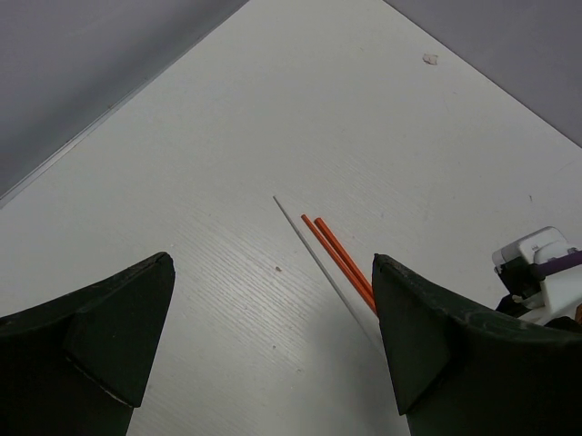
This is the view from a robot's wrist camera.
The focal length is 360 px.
**Question:** what depth is the surface at (325, 399) at
A. 353 millimeters
B. 637 millimeters
**Answer:** A

**Question:** Depth reading at the surface at (264, 379)?
A. 345 millimeters
B. 719 millimeters
**Answer:** A

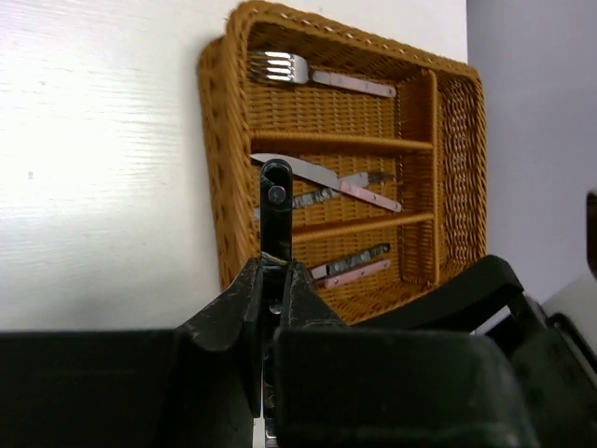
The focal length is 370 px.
**Question:** what depth is the surface at (545, 287) at
A. 323 millimeters
B. 172 millimeters
C. 603 millimeters
**Answer:** C

**Question:** Depth reading at the surface at (19, 106)?
A. 108 millimeters
B. 237 millimeters
**Answer:** B

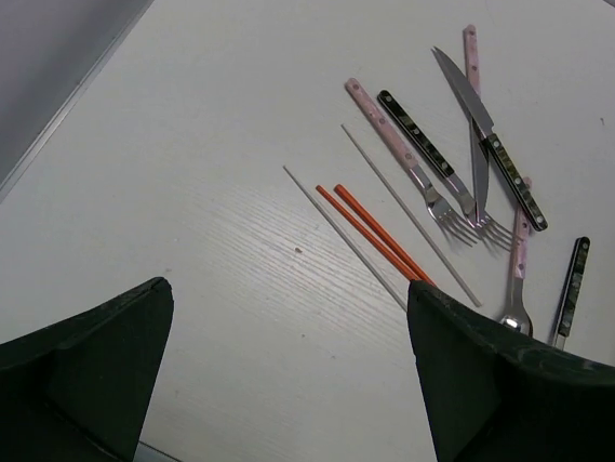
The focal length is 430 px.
**Question:** what depth is the surface at (299, 211) at
A. 2218 millimeters
B. 726 millimeters
C. 1269 millimeters
D. 415 millimeters
**Answer:** D

**Question:** Depth reading at the surface at (128, 281)?
A. 736 millimeters
B. 372 millimeters
**Answer:** B

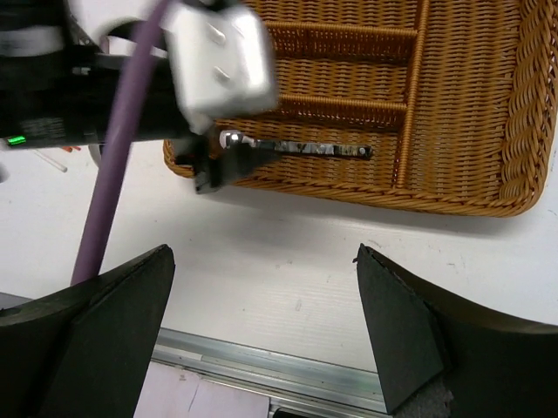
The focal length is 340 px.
**Question:** what depth is the surface at (372, 166) at
A. 181 millimeters
B. 397 millimeters
C. 869 millimeters
D. 83 millimeters
**Answer:** B

**Question:** Depth reading at the surface at (68, 137)?
A. 416 millimeters
B. 205 millimeters
**Answer:** B

